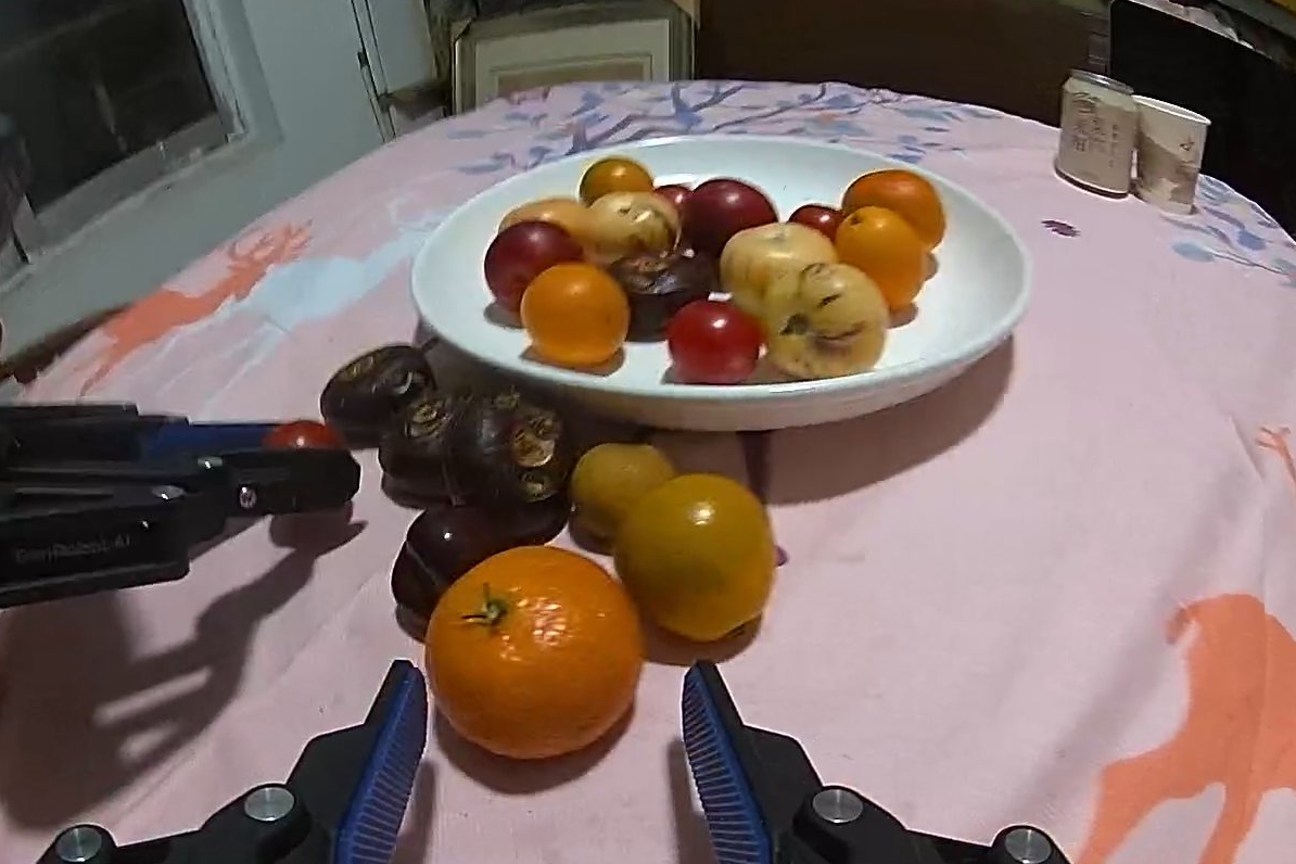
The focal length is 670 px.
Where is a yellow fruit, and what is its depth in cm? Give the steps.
Position in the image: (694, 549)
Opposite edges: (657, 488), (744, 626)
Size in pixels = sqrt((744 - 657)^2 + (626 - 488)^2) = 163 px
Actual size ≈ 3.7 cm
Depth = focal length * actual size / size in pixels = 670 * 3.7 / 163 = 15.2 cm
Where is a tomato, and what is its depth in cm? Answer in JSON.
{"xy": [712, 339], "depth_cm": 19.7}
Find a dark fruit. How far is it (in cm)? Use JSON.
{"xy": [386, 378], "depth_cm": 22.8}
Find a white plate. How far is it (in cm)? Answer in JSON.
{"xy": [972, 305], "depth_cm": 21.5}
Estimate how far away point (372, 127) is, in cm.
142.0
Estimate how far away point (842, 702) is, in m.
0.136
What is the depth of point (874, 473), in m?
0.185
